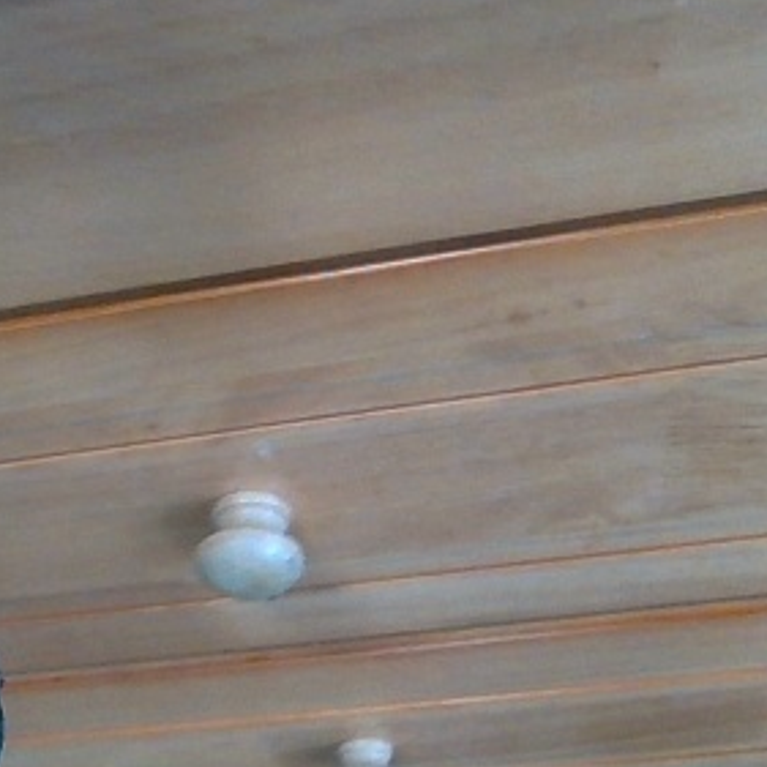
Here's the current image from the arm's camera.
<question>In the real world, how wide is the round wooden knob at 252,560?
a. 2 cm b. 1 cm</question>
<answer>a. 2 cm</answer>
